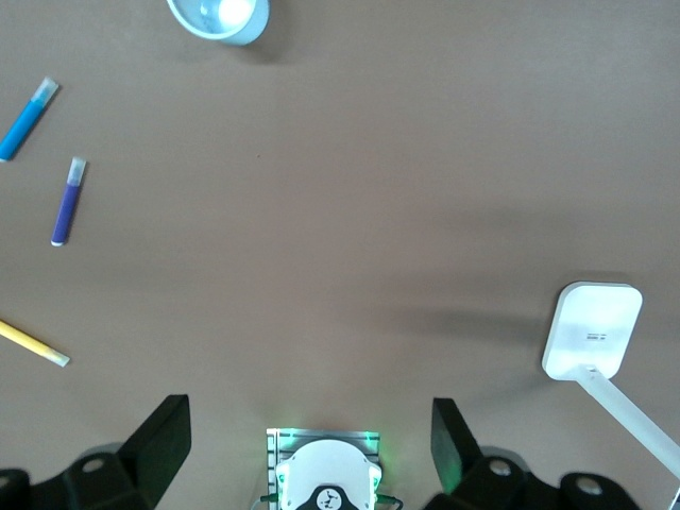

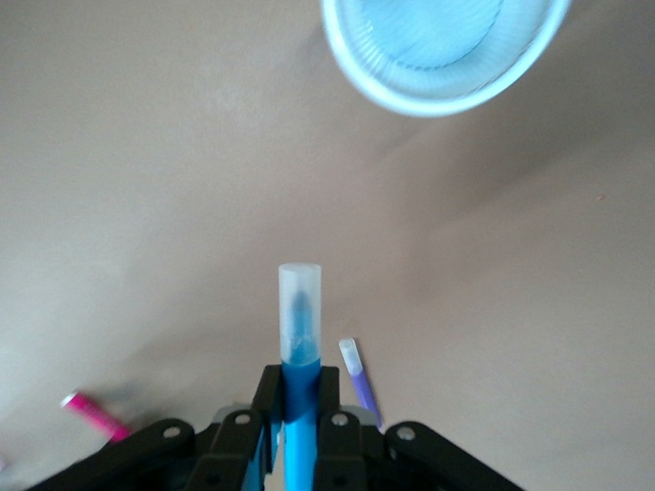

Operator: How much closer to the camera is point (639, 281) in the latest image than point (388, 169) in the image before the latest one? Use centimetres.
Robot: 25.9 centimeters
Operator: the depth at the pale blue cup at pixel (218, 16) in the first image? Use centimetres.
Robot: 48.3 centimeters
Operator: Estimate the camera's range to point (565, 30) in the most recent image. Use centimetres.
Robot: 22.3 centimeters
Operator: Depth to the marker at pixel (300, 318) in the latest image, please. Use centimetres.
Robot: 13.9 centimeters
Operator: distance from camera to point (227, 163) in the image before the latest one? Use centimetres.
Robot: 54.9 centimeters
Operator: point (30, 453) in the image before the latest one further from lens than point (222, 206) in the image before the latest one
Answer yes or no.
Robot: Yes
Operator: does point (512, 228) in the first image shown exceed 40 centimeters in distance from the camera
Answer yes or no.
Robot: Yes
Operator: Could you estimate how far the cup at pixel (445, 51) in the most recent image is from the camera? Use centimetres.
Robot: 23.4 centimeters
